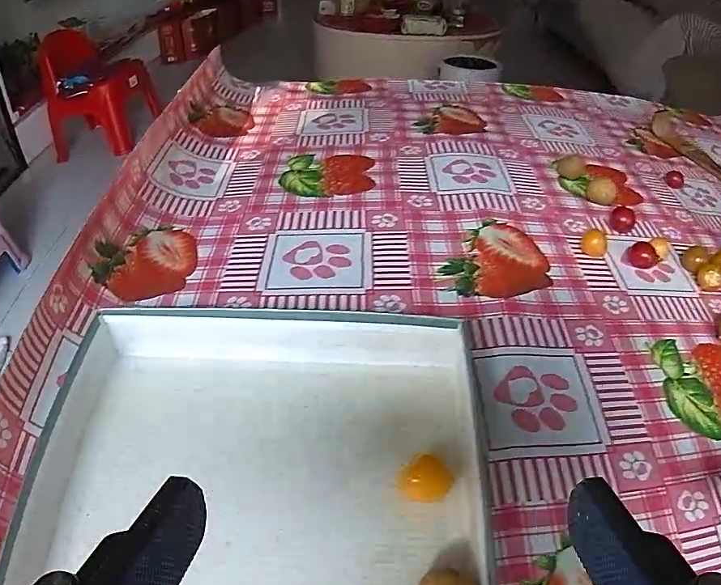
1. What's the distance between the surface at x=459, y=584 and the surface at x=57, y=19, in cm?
From the surface at x=459, y=584 to the surface at x=57, y=19 it is 275.8 cm.
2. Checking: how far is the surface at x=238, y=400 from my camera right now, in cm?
Seen from the camera, the surface at x=238, y=400 lies at a depth of 25.6 cm.
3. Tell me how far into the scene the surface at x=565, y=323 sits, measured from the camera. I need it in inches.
From the viewpoint of this photo, the surface at x=565, y=323 is 11.8 in away.
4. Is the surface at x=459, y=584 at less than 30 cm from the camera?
yep
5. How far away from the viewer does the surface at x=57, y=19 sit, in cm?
The z-distance from the camera to the surface at x=57, y=19 is 188.0 cm.
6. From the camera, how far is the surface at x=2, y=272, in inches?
Along the camera's viewing axis, the surface at x=2, y=272 is 49.0 in out.
